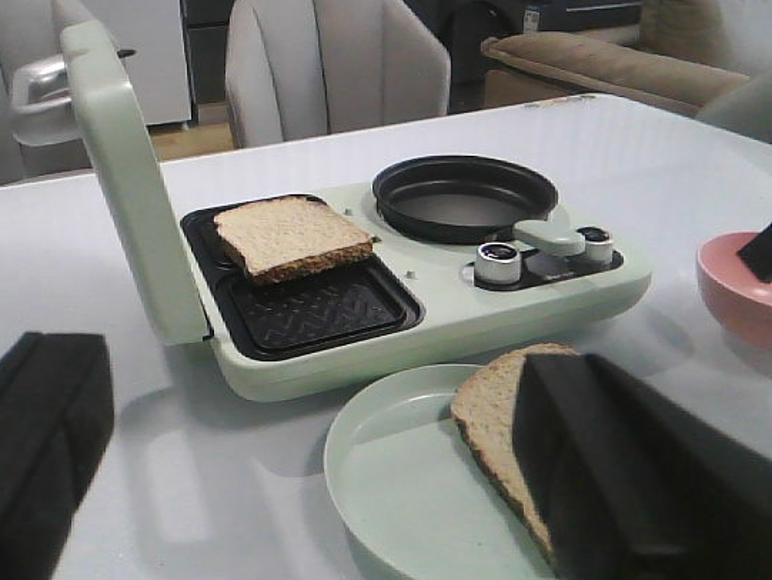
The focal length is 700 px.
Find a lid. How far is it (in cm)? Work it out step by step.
Location: (117, 140)
Endpoints: (104, 193), (159, 174)
Size in the image = √((159 − 104)² + (193 − 174)²) = 58 px
Physical size ≈ 3.0 cm
Depth = focal length × physical size / size in the image = 700 × 3.0 / 58 = 36.2 cm
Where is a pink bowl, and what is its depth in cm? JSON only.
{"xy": [738, 300], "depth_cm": 50.5}
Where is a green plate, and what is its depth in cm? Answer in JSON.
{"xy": [408, 487], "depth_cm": 42.1}
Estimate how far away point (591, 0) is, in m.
2.118
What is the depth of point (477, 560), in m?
0.375
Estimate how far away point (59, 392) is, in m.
0.091
